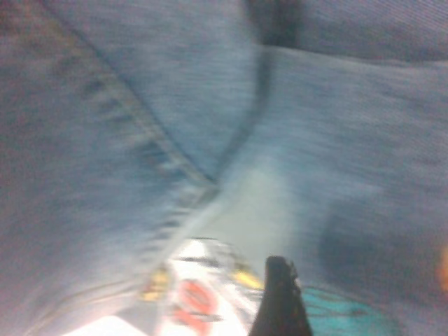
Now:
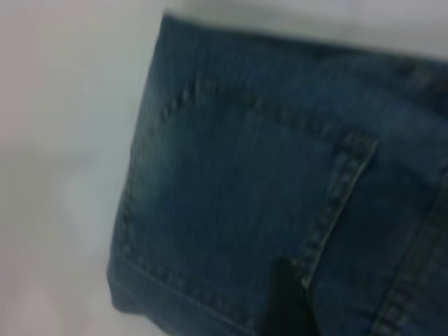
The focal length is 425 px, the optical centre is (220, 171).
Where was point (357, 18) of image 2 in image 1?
out of view
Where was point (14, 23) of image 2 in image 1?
out of view
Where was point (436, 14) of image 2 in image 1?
out of view
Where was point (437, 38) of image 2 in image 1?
out of view
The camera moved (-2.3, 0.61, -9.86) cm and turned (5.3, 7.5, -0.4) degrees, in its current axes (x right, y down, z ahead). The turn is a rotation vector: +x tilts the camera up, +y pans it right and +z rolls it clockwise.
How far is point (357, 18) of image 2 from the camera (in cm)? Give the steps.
Match in image 1: out of view, so can't triangulate
Estimated depth ≈ 26.3 cm
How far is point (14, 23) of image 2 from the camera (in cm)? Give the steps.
Match in image 1: out of view, so can't triangulate
Estimated depth ≈ 36.6 cm
